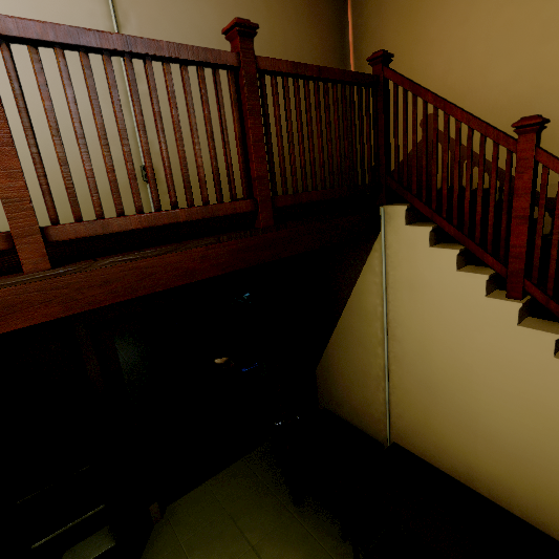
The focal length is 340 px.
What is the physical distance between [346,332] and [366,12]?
3.71m

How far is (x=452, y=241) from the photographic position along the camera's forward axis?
2.50 m

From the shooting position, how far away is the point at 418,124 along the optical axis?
147 inches

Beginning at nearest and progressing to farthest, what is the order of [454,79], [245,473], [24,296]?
[24,296]
[454,79]
[245,473]

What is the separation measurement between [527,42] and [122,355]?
26.9 feet

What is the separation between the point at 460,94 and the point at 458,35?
53cm

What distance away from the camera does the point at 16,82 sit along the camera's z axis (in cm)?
128

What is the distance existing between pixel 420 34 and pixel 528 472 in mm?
4073

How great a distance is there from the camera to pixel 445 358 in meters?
2.52

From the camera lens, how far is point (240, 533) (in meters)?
3.33

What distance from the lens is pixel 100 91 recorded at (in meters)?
2.67

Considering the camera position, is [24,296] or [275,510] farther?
[275,510]

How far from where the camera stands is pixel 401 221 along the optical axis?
2530mm

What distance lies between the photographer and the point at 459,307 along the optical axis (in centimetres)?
233

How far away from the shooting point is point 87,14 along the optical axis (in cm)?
255

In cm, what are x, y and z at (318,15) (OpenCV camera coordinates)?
(45, -302, 381)

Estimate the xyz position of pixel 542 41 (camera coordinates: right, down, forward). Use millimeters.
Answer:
(2193, -1979, 2745)

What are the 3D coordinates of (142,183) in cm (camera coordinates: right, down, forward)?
(-120, -85, 296)

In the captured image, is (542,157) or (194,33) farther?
(194,33)

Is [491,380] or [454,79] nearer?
[491,380]

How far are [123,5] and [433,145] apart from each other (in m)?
2.65

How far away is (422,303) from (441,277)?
274 mm

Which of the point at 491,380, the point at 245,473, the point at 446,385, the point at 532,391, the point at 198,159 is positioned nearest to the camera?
the point at 198,159
